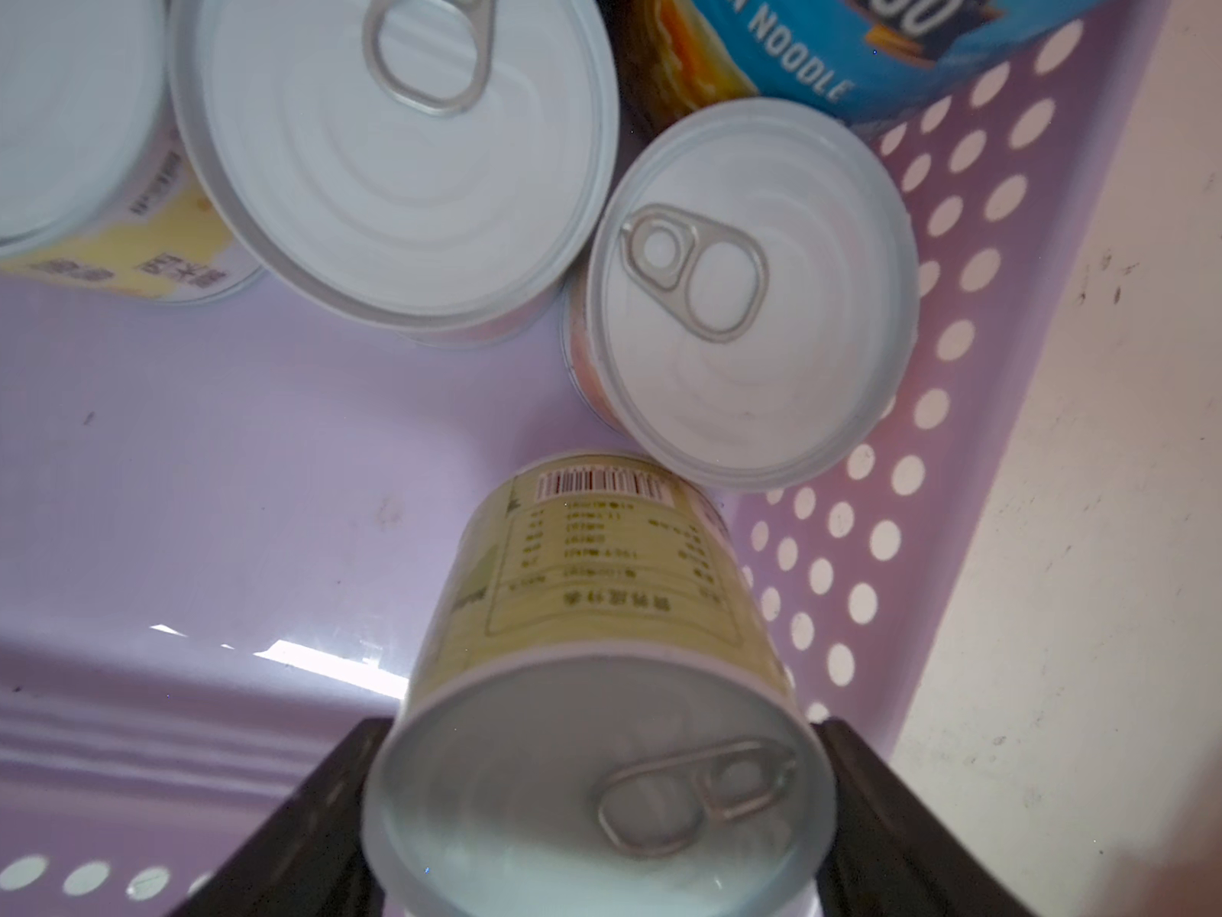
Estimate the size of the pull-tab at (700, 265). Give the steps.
Actual size: about 3.2 cm
Opposite edges: (639, 209), (756, 317)
Apparent size = sqrt((756 - 639)^2 + (317 - 209)^2) = 159 px
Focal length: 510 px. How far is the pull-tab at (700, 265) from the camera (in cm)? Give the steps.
Depth = focal length * actual size / apparent size = 510 * 3.2 / 159 = 10.3 cm
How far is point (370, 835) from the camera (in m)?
0.066
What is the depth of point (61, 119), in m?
0.084
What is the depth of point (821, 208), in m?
0.109
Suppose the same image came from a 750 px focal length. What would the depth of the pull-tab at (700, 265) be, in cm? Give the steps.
Depth = focal length * actual size / apparent size = 750 * 3.2 / 159 = 15.1 cm
